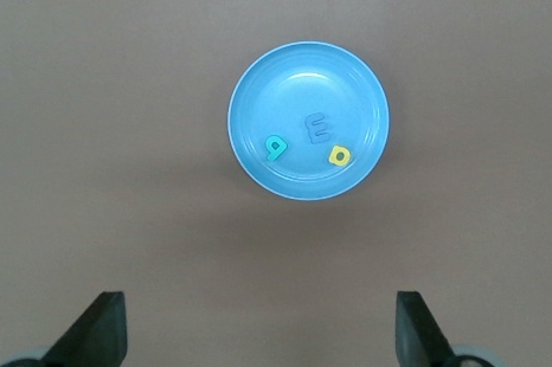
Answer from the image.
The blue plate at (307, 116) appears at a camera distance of 58.0 cm.
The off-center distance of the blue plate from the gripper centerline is 2.9 cm to the right.
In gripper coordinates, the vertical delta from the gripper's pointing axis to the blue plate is 4.0 cm up.
